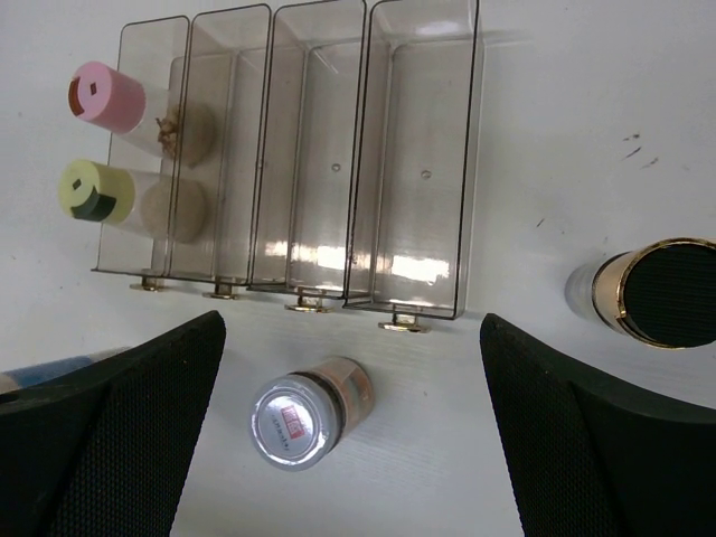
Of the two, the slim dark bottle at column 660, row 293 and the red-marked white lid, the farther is the red-marked white lid.
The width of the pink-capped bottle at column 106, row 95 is 52 millimeters.
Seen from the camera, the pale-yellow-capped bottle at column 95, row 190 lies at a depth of 326 millimeters.
